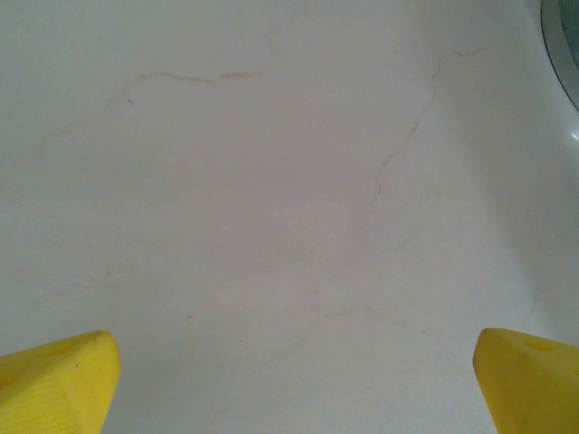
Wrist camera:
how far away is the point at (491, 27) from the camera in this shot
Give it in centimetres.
33.1 centimetres
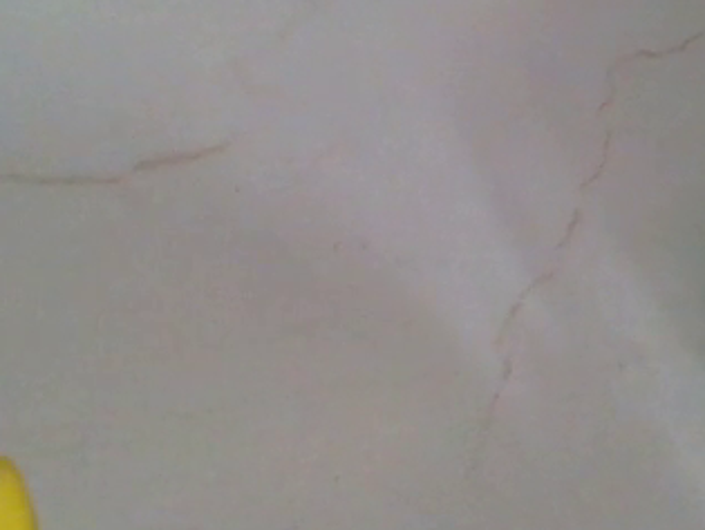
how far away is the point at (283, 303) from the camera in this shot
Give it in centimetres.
24.8 centimetres
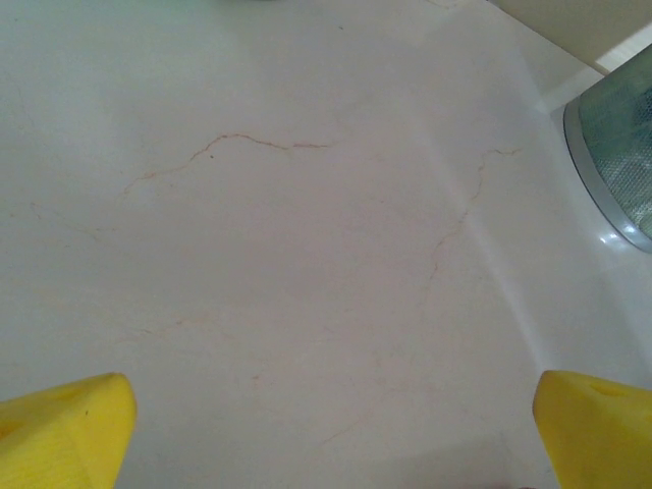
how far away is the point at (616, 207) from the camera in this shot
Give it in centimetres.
41.5 centimetres
